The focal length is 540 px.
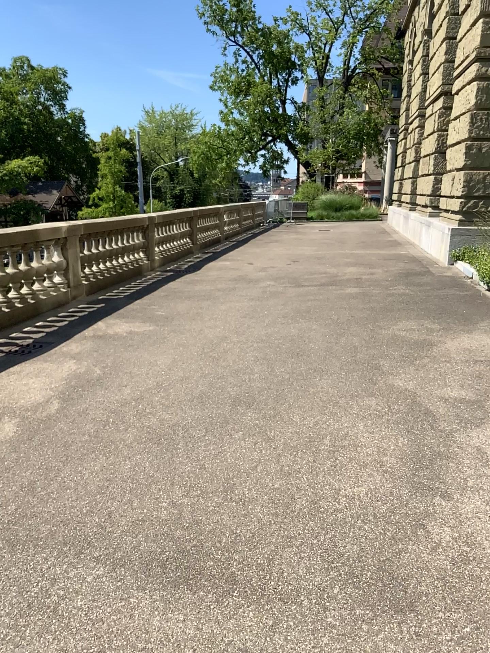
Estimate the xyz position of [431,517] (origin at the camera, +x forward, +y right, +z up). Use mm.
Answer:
(2533, 871, -923)

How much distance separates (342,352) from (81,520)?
117 inches

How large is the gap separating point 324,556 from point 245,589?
0.38 m

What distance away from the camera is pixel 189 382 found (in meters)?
4.27

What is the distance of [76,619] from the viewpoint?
6.40 feet

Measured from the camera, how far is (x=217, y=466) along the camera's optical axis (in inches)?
118

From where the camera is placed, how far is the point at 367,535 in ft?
7.91

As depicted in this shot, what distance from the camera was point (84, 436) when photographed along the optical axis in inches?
132

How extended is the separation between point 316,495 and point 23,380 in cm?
283

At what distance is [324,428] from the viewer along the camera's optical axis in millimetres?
3449

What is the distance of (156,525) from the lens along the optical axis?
2.49 meters

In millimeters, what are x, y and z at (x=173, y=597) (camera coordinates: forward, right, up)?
(2066, -267, -1053)

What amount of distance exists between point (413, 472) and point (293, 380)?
4.97 feet

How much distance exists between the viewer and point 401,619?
1953 millimetres

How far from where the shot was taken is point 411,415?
359cm

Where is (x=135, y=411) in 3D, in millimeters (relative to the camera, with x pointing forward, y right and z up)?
(3736, -745, -627)

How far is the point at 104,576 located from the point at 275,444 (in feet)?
4.43

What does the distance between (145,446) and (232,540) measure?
101 centimetres
